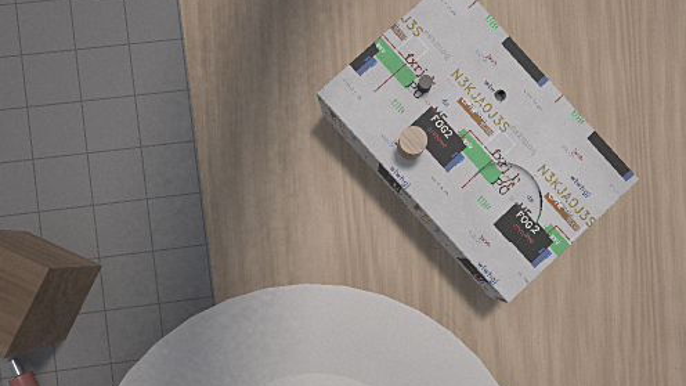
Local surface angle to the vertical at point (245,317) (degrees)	73
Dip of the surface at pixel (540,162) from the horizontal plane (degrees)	0
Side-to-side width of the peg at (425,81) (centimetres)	0.7
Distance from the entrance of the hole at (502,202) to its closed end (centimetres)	0.3
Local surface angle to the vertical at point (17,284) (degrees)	90
